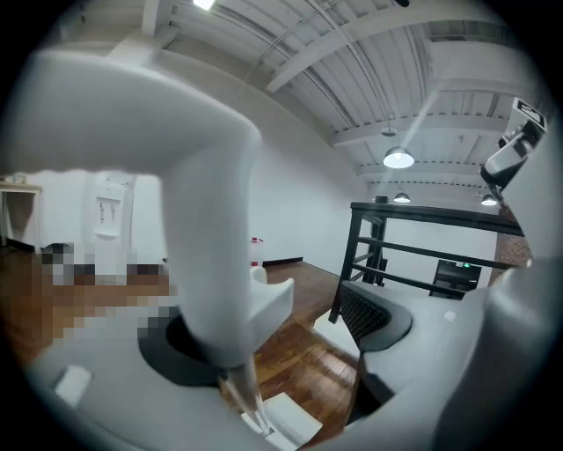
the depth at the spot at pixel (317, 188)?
It's 266.8 centimetres away.
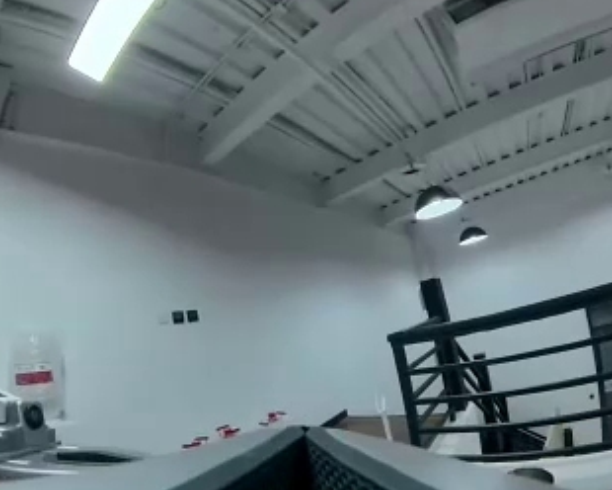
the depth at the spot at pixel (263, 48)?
It's 195.8 centimetres away.
